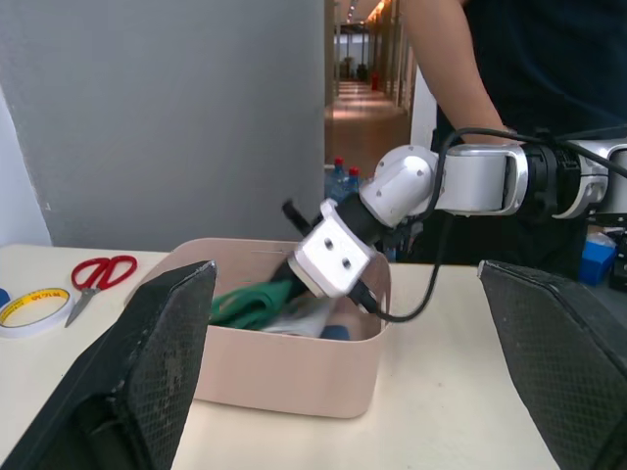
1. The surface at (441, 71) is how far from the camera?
52.5 centimetres
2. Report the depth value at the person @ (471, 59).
52.2 centimetres
